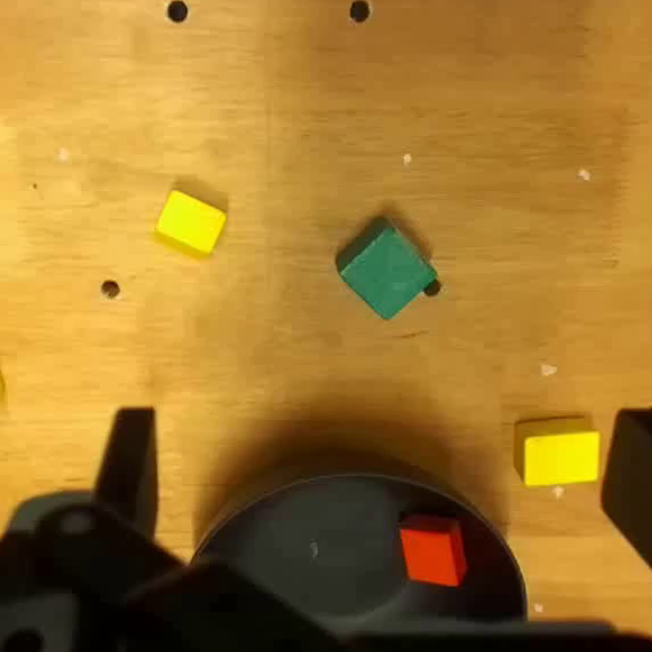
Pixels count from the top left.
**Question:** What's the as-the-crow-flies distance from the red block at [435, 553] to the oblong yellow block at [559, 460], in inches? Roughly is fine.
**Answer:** roughly 3 in

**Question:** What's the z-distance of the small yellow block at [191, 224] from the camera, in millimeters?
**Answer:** Somewhere near 386 mm.

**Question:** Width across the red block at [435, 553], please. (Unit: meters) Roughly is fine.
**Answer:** Roughly 0.03 m.

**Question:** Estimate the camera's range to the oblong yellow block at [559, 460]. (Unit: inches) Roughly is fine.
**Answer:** That's 17 in.

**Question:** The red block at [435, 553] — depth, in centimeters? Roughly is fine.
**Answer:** Close to 44 cm.

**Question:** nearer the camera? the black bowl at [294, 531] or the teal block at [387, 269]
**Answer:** It looks like the teal block is nearer.

